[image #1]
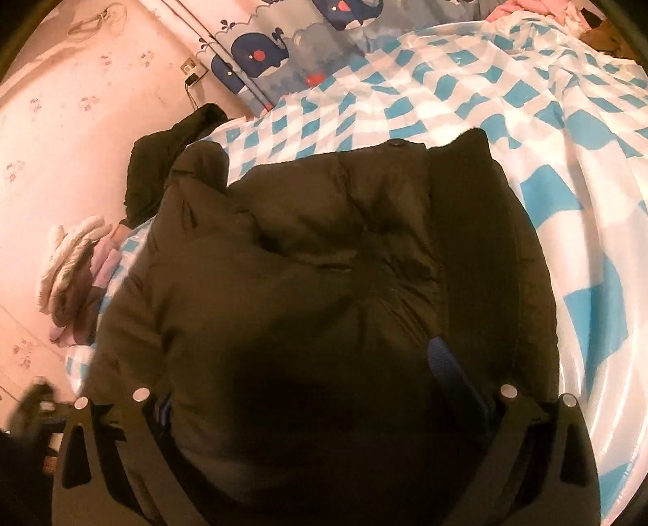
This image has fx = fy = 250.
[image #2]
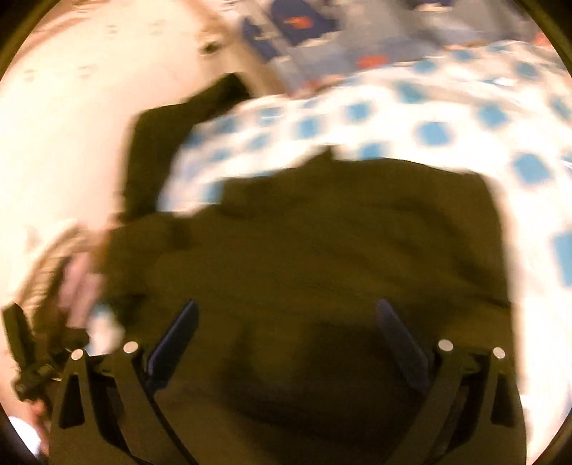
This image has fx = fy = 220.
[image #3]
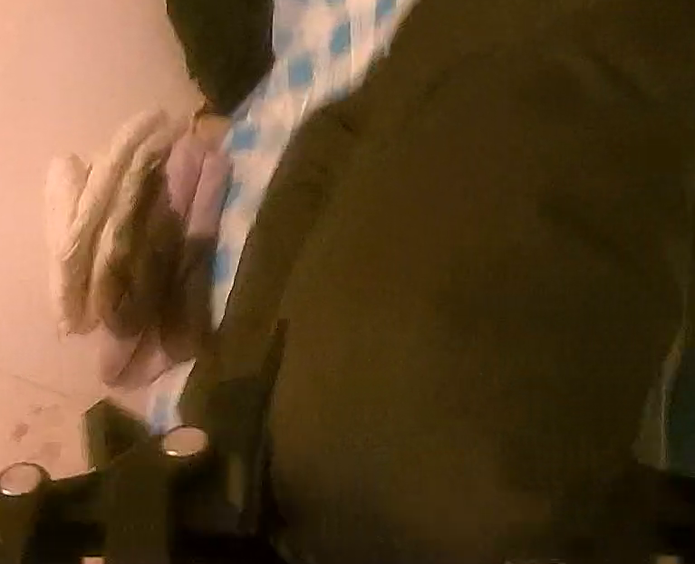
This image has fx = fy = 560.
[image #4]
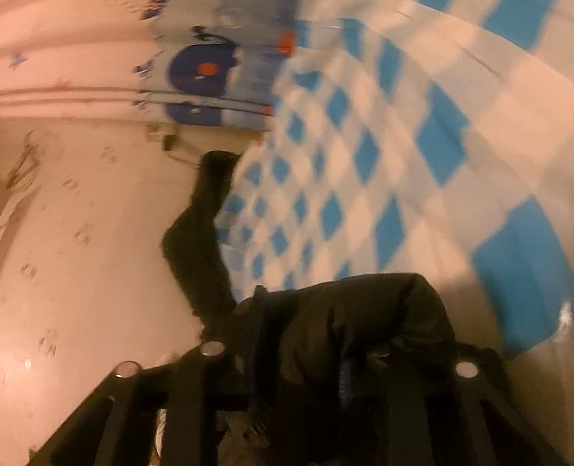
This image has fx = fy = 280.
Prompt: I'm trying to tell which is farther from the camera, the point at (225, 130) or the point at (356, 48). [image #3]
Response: the point at (225, 130)

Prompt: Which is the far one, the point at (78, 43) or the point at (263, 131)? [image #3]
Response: the point at (78, 43)

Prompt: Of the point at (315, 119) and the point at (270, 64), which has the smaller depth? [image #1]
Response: the point at (315, 119)

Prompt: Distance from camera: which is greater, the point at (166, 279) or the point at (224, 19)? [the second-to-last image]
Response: the point at (224, 19)

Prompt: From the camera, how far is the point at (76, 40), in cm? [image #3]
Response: approx. 108.8 cm

